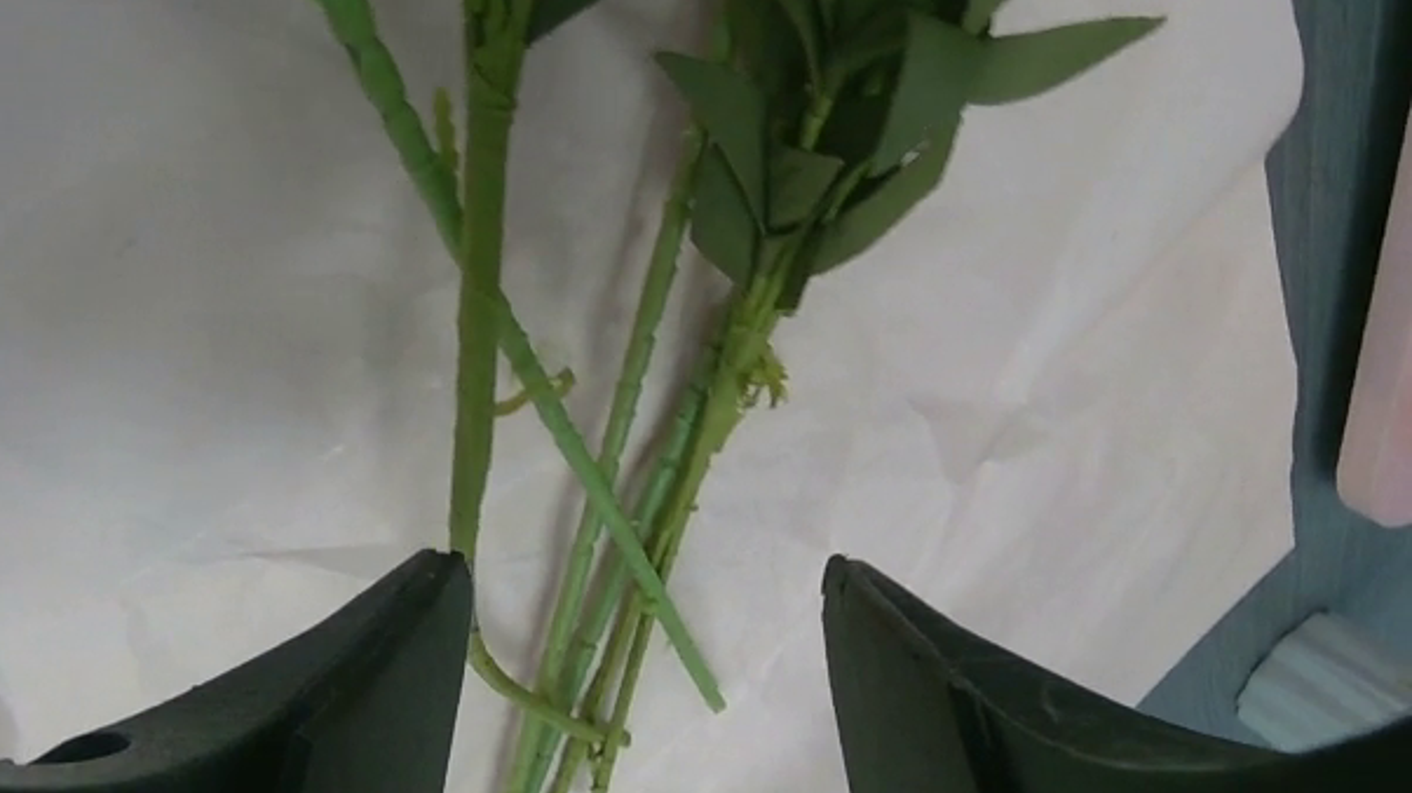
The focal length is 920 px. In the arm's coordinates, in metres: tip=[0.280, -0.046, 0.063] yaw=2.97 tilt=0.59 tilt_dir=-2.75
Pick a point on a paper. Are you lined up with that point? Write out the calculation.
Paper: pixel (184, 275)
Where the gripper would land: (518, 434)
Gap right in the image ≈ -0.052 m
Gap up in the image ≈ 0.045 m
Image right, in the arm's axes = (cos(yaw), sin(yaw)) = (cos(2.97), sin(2.97)) = (-0.985, 0.171)
Image up, in the arm's axes = (-sin(yaw), cos(yaw)) = (-0.171, -0.985)
Move = gap right × image right + gap up × image up = -0.052 × (-0.985, 0.171) + 0.045 × (-0.171, -0.985) = (0.044, -0.053) m
New position = tip + move = (0.280, -0.046) + (0.044, -0.053) = (0.324, -0.099) m
Distance to move = √(0.044² + (-0.053)²) = 0.069 m
Lined up (within 0.02 m)? 0.069 ≥ 0.02, so no
